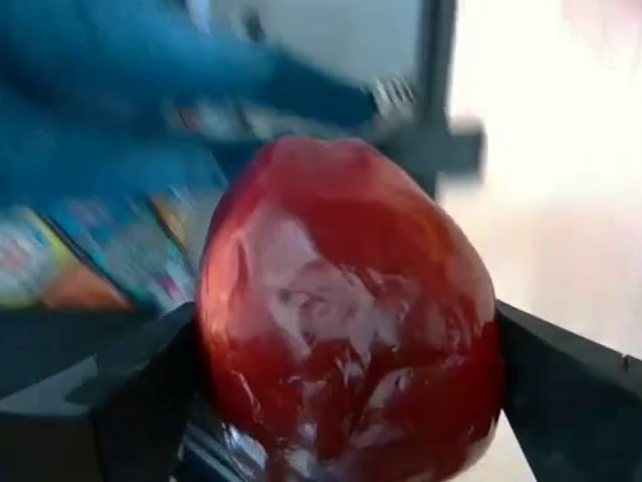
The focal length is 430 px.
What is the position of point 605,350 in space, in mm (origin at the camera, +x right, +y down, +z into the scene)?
(50, 19, 79)

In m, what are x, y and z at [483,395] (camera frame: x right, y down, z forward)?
(0.031, 0.029, 0.083)

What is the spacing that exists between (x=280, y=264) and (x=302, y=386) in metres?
0.022

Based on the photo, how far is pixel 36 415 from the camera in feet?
0.155

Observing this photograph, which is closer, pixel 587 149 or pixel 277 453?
pixel 277 453

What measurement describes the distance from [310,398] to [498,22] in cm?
19.0

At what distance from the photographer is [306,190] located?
88mm

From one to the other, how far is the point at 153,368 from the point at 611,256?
166mm

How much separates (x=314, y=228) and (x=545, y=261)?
5.37 inches

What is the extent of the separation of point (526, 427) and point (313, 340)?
0.047 m

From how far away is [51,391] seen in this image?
60 millimetres

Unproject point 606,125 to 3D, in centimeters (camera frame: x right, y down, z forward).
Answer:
(10.7, -4.3, 16.8)

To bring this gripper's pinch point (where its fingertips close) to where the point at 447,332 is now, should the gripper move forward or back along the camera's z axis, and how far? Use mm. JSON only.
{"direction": "back", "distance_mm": 29}

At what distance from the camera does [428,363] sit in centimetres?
7.9

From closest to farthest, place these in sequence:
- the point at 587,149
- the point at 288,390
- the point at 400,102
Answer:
the point at 288,390 → the point at 587,149 → the point at 400,102

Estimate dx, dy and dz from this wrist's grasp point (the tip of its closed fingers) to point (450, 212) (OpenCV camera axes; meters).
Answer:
(0.057, -0.033, 0.100)

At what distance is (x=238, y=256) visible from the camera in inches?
3.27

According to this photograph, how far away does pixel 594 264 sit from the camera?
0.557 ft

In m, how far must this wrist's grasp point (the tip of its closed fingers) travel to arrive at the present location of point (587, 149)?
0.128

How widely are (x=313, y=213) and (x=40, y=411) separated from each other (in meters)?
0.054

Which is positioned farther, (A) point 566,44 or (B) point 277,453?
(A) point 566,44

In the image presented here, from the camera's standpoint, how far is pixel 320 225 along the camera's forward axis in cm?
8.3

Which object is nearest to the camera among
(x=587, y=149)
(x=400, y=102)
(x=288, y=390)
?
(x=288, y=390)

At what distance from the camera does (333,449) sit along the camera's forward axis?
0.076 m

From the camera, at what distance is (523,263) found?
0.615ft

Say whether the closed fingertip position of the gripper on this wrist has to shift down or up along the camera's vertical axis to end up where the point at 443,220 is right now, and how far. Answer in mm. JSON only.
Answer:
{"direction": "up", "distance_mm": 24}

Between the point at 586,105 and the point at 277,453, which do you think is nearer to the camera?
the point at 277,453
